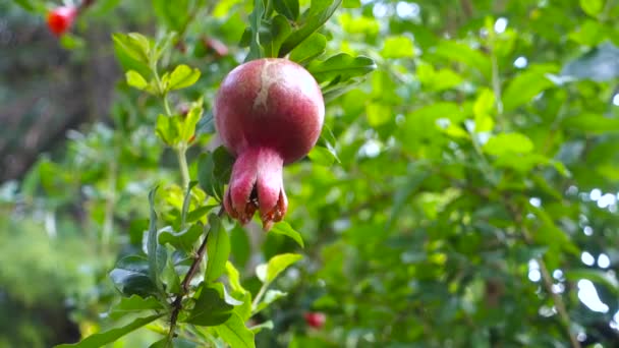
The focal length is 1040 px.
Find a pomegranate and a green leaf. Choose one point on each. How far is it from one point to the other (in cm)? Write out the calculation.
Pomegranate: pixel (266, 131), depth ≈ 53.7 cm
Green leaf: pixel (153, 242), depth ≈ 55.6 cm
Gap in the image plane ≈ 8.5 cm
Depth gap = 55.6 − 53.7 = 1.9 cm
Total distance = √(gap in the image plane² + depth gap²) = √(8.5² + 1.9²) = 8.7 cm
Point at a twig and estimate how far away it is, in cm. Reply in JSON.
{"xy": [187, 282], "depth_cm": 57.4}
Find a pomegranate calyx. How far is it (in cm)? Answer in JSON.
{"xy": [257, 187], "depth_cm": 53.4}
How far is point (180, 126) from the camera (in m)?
0.659
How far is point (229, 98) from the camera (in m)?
0.540
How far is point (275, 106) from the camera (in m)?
0.532
